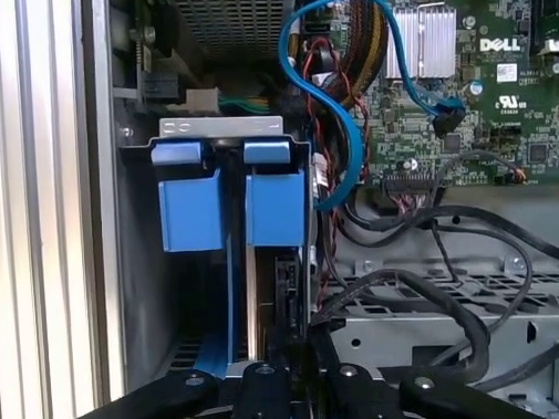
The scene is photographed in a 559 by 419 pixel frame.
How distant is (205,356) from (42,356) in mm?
171

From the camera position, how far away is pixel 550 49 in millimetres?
273

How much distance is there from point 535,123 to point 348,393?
0.883ft

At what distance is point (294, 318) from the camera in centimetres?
16.9

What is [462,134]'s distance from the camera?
295 mm

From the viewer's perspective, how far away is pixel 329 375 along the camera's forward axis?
0.374 ft

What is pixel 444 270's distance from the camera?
311 mm

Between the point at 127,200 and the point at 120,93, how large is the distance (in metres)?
0.039

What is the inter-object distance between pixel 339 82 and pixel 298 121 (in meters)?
0.030

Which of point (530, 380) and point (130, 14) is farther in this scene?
point (530, 380)

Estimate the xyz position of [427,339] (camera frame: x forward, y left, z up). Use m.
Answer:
(0.224, -0.075, -0.066)

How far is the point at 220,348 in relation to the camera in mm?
237

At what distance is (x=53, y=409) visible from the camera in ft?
1.059

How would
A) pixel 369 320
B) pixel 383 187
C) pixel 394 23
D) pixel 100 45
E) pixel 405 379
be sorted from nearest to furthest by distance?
pixel 405 379
pixel 100 45
pixel 394 23
pixel 369 320
pixel 383 187

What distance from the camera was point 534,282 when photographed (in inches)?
11.13

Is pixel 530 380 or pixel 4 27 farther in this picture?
pixel 4 27

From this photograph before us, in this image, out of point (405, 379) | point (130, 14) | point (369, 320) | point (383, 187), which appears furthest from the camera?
point (383, 187)

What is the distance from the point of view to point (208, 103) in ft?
0.677

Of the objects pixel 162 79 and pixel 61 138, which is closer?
pixel 162 79

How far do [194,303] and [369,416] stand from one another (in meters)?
0.226

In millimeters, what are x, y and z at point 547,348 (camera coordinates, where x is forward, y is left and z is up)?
(223, -134, -70)

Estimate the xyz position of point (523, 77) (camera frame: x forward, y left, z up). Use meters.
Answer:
(0.294, -0.161, 0.087)

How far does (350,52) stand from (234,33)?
6.1 cm
